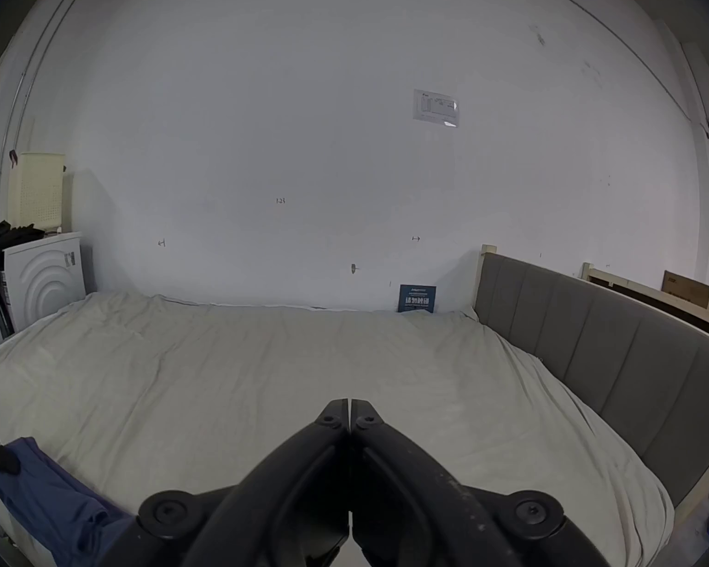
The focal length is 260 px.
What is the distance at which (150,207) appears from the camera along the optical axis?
104.7 cm

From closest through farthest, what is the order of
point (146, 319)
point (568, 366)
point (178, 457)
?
point (178, 457) < point (568, 366) < point (146, 319)

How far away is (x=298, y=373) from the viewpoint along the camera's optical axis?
62.9 cm

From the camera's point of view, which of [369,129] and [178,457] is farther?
[369,129]

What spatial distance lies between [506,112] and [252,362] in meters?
1.571

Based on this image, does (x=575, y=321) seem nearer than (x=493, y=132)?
Yes

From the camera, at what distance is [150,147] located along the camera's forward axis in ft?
3.177

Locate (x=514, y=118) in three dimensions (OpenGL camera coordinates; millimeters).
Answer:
(836, 871, -1022)

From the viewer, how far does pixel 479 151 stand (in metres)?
1.070

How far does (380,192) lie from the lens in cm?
110.4

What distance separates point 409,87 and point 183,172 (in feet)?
3.768

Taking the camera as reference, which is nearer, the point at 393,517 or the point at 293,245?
the point at 393,517

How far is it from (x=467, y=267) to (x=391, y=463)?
1.268 meters

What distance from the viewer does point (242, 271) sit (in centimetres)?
115.2

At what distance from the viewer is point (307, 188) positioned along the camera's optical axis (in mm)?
1084

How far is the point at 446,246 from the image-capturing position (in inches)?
46.19

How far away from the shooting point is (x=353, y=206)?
111.4 centimetres

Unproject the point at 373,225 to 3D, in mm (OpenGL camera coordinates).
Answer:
(84, 258, -1138)

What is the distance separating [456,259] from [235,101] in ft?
4.296

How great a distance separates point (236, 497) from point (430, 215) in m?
1.211

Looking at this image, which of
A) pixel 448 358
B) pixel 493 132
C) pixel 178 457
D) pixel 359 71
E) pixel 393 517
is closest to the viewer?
pixel 393 517

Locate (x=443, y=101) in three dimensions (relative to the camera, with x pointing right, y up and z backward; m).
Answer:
(0.419, 0.865, -1.005)

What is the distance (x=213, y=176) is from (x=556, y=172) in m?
1.789
